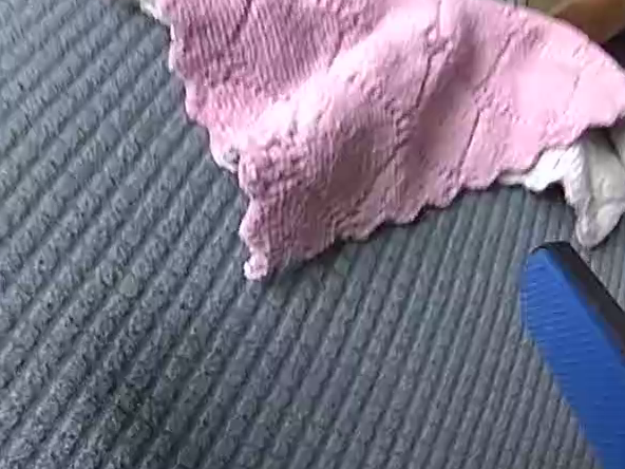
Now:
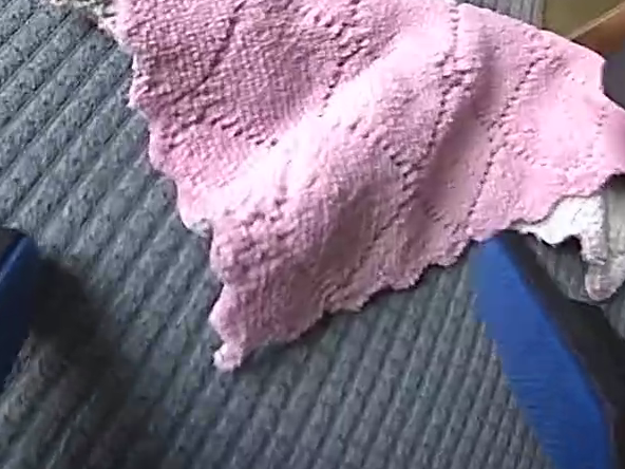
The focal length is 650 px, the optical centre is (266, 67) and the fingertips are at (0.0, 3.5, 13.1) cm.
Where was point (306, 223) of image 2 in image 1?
[315, 150]
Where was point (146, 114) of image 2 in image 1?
[182, 75]
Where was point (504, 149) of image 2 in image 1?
[489, 108]
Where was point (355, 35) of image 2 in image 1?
[351, 12]
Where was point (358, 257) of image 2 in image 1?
[362, 189]
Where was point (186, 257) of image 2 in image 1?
[219, 189]
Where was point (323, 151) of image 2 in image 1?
[327, 96]
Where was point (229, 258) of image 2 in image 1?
[253, 174]
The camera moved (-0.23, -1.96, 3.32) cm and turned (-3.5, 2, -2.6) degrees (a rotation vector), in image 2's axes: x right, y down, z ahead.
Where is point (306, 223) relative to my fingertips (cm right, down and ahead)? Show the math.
Same point in image 1: (315, 150)
Lens distortion: small
Without the rotation = (315, 150) rotated by (3.5, -2, 2.6) degrees = (289, 111)
Shift in y = 111 - 223 = -112 px
Pixels from centre = 111 - 67 = 44 px
Depth = (focal length * move down - pixels from centre * move ahead) / shift = (650 * (-1.96) - 44 * 3.32) / (-112) = (-1274 - 146.08) / (-112) = -1420.08 / (-112) = 12.7 cm
Right of the camera = (x - centre x) * depth / focal length = (306 - 266) * 12.7 / 650 = 0.8 cm
Down from the camera = (y - centre y) * depth / focal length = (223 - 67) * 12.7 / 650 = 3.0 cm
Offset = (right, down, depth) - fingertips = (0.8, 3.0, 12.7) - (0.0, 3.5, 13.1) = (0.8, -0.5, -0.4) cm
Between the fingers? yes
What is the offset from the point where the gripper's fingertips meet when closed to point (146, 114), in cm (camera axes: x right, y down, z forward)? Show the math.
Same point in image 1: (182, 75)
Lens distortion: small
Without the rotation = (182, 75) rotated by (3.5, -2, 2.6) degrees = (159, 31)
Shift in y = 31 - 114 = -83 px
Pixels from centre = 31 - 67 = -36 px
Depth = (focal length * move down - pixels from centre * move ahead) / shift = (650 * (-1.96) - (-36) * 3.32) / (-83) = (-1274 - (-119.52)) / (-83) = -1154.48 / (-83) = 13.9 cm
Right of the camera = (x - centre x) * depth / focal length = (146 - 266) * 13.9 / 650 = -2.6 cm
Down from the camera = (y - centre y) * depth / focal length = (114 - 67) * 13.9 / 650 = 1.0 cm
Offset = (right, down, depth) - fingertips = (-2.6, 1.0, 13.9) - (0.0, 3.5, 13.1) = (-2.6, -2.5, 0.8) cm
Between the fingers? no
